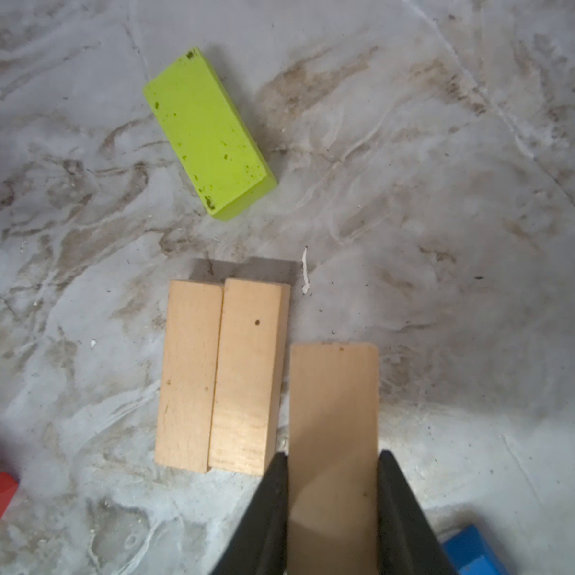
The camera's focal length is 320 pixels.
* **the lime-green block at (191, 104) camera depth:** 13cm.
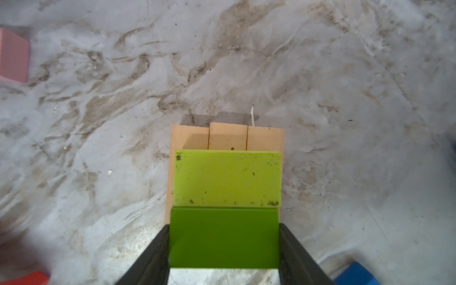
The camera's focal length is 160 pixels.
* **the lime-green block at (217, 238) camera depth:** 9cm.
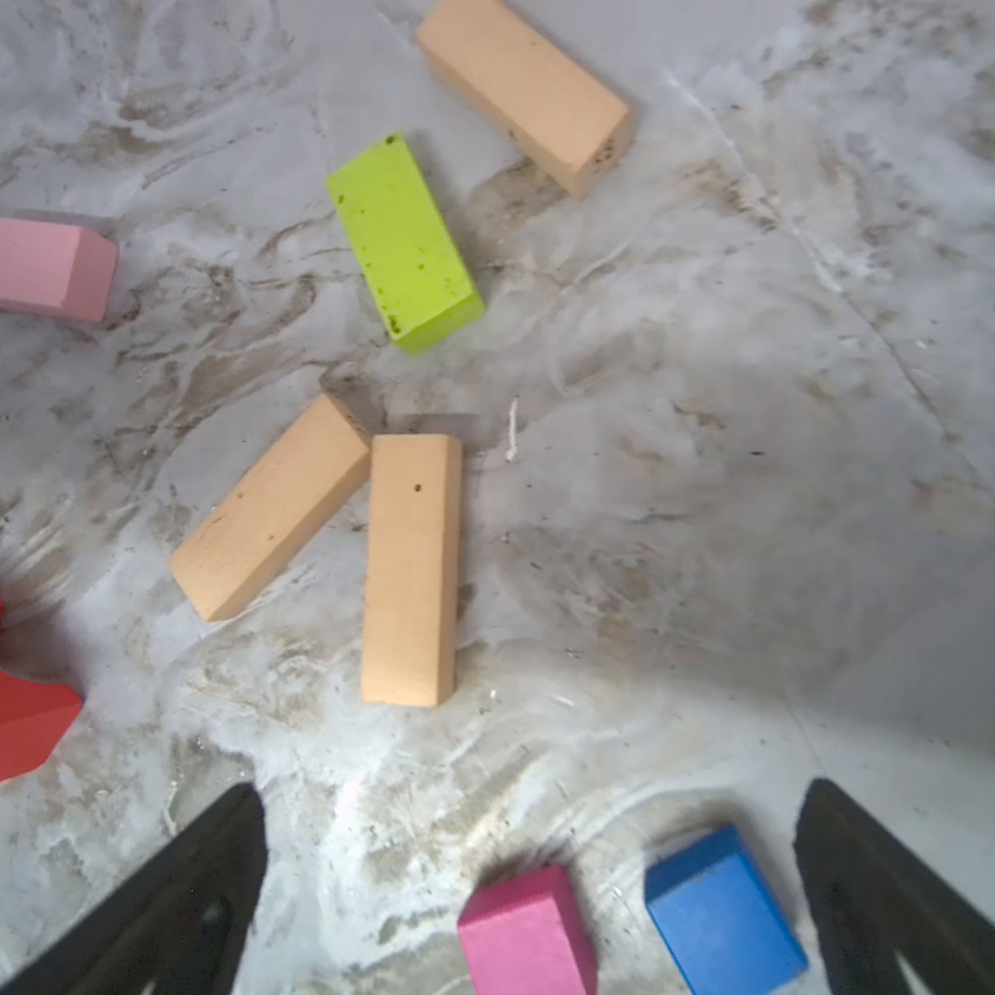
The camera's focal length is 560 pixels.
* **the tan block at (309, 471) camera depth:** 18cm.
